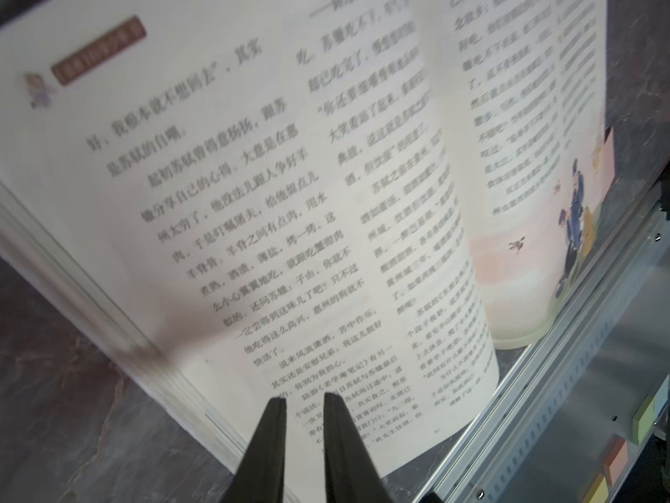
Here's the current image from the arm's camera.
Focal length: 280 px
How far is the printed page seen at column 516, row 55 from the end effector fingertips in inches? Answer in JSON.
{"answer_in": 6.6}
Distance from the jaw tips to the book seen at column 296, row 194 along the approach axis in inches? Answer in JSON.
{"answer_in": 1.6}
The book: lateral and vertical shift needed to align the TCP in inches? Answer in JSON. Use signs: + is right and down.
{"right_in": -0.1, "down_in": -2.2}
